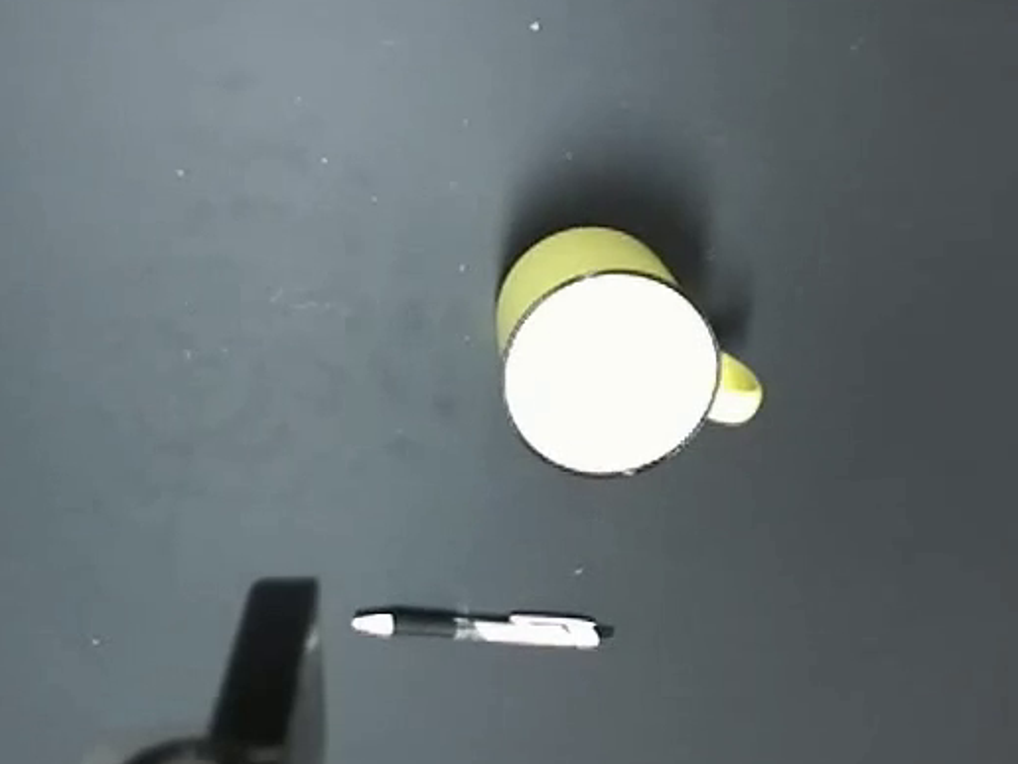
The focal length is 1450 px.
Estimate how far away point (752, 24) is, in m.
0.646
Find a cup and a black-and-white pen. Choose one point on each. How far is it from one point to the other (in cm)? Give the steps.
Cup: at (620, 374), depth ≈ 62.1 cm
Black-and-white pen: at (531, 630), depth ≈ 77.4 cm
Difference in the image plane ≈ 13.1 cm
Depth difference = 77.4 - 62.1 = 15.3 cm
Total distance = sqrt(difference in the image plane^2 + depth difference^2) = sqrt(13.1^2 + 15.3^2) = 20.1 cm
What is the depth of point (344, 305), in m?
0.692
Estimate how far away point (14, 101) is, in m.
0.641
